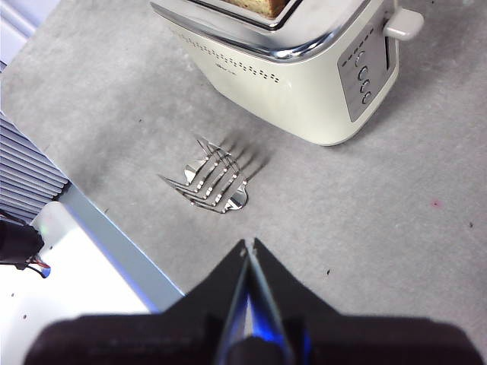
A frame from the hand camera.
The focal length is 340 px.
In the tool frame, the button seen at column 364, row 71 is offset from the fingertips by 10.7 cm to the right, 5.1 cm up and 23.4 cm forward.
Lining my fingers up with the toaster seen at column 312, row 68 takes a sideways move of 5.1 cm to the right.
In the tool frame, the up-or-down offset from the tool line to the toaster seen at column 312, row 68 is 5.6 cm up.
